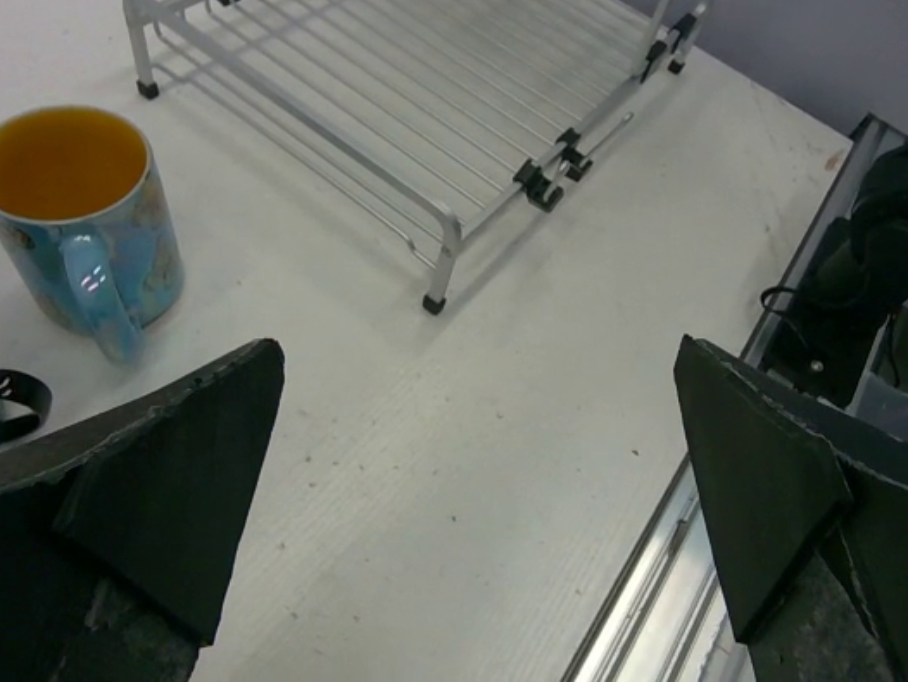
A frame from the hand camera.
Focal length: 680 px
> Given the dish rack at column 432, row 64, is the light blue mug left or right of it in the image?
left
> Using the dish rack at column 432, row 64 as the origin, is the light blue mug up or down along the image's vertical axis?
down
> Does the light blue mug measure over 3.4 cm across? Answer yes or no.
yes
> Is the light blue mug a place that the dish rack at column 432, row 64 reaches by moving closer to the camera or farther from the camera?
closer
